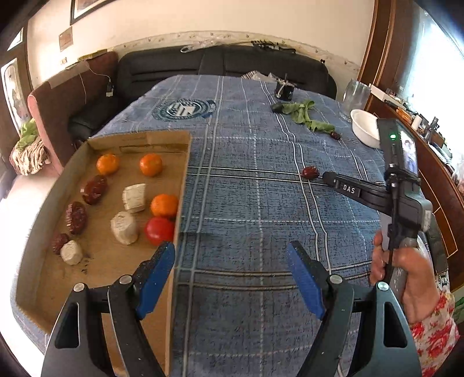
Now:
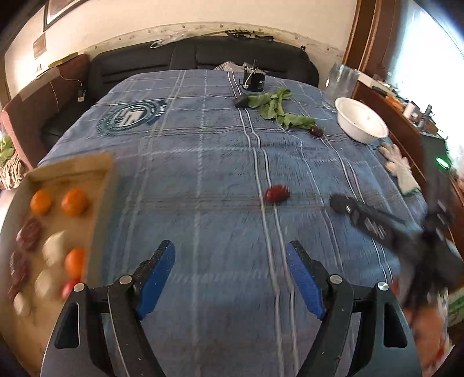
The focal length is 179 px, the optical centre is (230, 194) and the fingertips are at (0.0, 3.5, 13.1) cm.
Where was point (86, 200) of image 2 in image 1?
[162, 164]
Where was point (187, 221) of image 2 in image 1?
[250, 185]
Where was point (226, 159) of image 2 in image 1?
[274, 147]
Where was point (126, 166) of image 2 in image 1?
[193, 145]
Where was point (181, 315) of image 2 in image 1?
[251, 246]
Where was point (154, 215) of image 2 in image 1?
[224, 180]
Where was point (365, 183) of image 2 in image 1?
[372, 175]
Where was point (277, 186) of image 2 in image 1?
[310, 167]
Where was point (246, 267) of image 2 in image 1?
[294, 216]
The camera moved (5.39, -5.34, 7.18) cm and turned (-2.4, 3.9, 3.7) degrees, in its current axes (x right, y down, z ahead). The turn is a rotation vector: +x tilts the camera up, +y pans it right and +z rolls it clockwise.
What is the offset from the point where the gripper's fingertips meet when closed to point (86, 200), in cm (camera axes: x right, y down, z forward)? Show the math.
Match in image 1: (162, 164)
Lens distortion: too large to triangulate
Depth ~ 16.2 cm
Right of the camera ~ -17.2 cm
Down from the camera ~ 0.7 cm
From the fingertips = (right, down, depth) - fingertips = (-17.2, 0.7, 16.2) - (0.0, 3.5, 13.1) = (-17.2, -2.8, 3.1) cm
Between the fingers? no
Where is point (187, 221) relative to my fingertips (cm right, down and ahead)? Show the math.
Match in image 1: (250, 185)
Lens distortion: small
With the camera's turn undone = (250, 185) rotated by (2.4, -3.9, -3.7) degrees = (237, 177)
Shift in x = 237 - 187 = 50 px
Pixels from centre = 237 - 230 = 7 px
Depth = (focal length * move right - pixels from centre * move ahead) / shift = (179 * 5.39 - 7 * 7.18) / 50 = (964.81 - 50.26) / 50 = 914.55 / 50 = 18.3 cm
Right of the camera ~ -4.6 cm
Down from the camera ~ 2.8 cm
From the fingertips = (right, down, depth) - fingertips = (-4.6, 2.8, 18.3) - (0.0, 3.5, 13.1) = (-4.6, -0.7, 5.2) cm
Between the fingers? no
